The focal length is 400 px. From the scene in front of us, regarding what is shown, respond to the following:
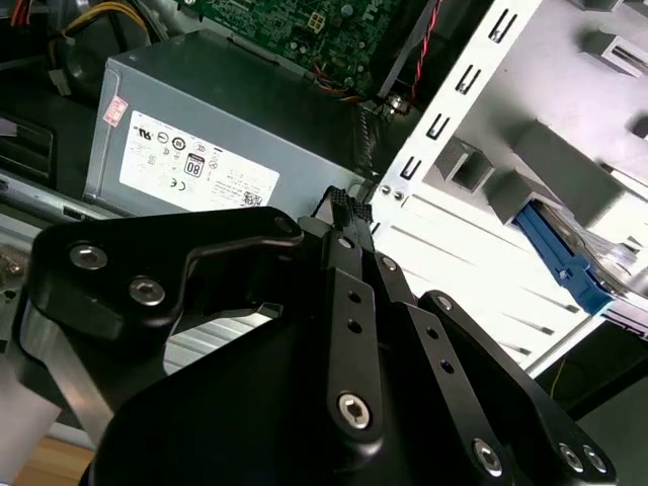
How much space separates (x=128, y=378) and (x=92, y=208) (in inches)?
7.08

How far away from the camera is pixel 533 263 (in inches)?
16.53

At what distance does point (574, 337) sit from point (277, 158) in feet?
1.466

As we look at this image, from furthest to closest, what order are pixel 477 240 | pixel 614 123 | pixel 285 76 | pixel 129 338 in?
pixel 477 240, pixel 614 123, pixel 285 76, pixel 129 338

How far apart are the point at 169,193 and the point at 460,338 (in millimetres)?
170

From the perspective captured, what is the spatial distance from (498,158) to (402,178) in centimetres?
20.7

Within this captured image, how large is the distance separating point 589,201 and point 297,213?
17.4 cm

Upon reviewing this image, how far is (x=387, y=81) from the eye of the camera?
0.179 metres

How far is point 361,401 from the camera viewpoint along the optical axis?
2.58 inches

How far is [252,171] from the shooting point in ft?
0.680

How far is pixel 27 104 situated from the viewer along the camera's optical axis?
0.972 ft

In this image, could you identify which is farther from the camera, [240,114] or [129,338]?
[240,114]

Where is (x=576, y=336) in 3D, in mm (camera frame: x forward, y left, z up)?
(470, -301, -113)

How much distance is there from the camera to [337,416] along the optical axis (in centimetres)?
6.0

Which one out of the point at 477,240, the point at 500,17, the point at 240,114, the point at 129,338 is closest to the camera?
the point at 129,338

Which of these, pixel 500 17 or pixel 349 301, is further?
pixel 500 17

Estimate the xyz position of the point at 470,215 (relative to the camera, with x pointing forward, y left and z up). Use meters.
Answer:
(0.391, -0.145, 0.025)

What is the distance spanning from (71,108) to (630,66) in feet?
1.401

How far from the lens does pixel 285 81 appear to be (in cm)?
29.0

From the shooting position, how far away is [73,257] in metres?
0.070

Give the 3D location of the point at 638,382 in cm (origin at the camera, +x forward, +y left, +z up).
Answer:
(162.2, -129.3, -57.8)

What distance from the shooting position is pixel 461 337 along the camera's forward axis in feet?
0.354

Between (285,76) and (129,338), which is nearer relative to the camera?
(129,338)
